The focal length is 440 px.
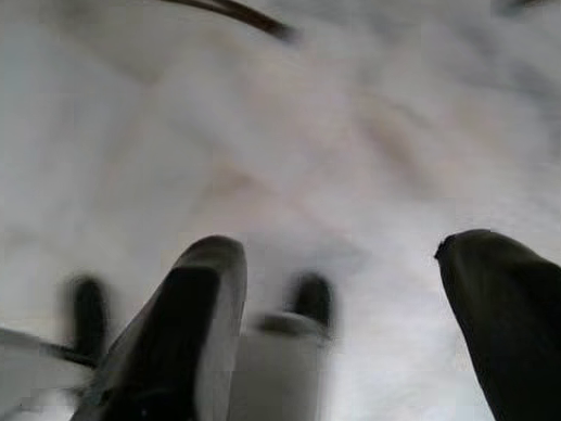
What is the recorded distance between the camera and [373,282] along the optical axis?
23.20 inches

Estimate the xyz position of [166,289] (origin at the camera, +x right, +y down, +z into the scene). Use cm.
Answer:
(-1.8, 1.3, 7.0)

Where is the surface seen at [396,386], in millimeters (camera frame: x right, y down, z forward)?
(155, 236, 576)

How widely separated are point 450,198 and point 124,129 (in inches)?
20.26

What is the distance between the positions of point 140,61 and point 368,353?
1.878ft

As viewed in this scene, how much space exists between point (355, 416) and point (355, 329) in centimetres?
11.7

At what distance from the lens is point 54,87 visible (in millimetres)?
719

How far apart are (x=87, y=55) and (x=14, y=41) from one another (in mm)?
135

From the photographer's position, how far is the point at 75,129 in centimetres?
71.2

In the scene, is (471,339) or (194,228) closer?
(471,339)

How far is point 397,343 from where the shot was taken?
0.58m

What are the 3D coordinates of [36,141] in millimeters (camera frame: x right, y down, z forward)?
(-409, -115, 718)

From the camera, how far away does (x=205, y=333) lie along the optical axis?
0.06 metres

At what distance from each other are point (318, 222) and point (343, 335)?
159 mm

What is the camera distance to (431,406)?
1.868 ft

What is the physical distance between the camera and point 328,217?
60.8cm

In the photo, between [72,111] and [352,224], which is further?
[72,111]

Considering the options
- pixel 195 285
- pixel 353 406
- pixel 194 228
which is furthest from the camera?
pixel 194 228

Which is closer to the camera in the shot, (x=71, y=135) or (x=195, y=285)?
(x=195, y=285)

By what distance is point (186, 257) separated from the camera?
8.1 cm

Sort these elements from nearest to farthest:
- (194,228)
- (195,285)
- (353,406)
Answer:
(195,285) < (353,406) < (194,228)

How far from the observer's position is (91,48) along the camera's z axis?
71.5 centimetres

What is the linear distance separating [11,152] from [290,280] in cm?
51.8
